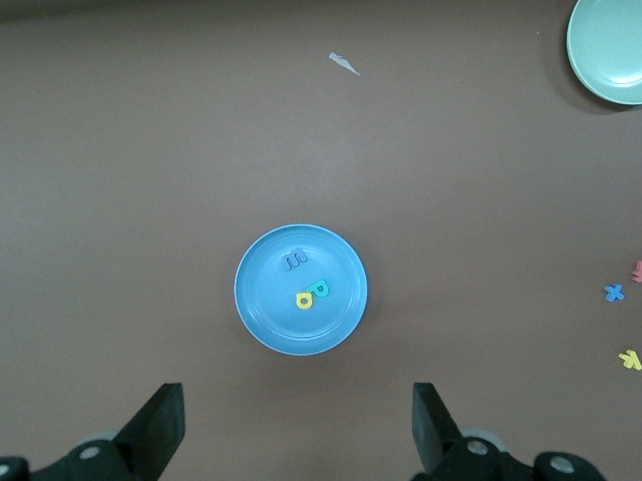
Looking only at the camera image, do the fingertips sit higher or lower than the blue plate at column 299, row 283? lower
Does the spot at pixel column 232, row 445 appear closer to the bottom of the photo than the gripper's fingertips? yes
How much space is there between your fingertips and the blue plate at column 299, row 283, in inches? 17.0 in
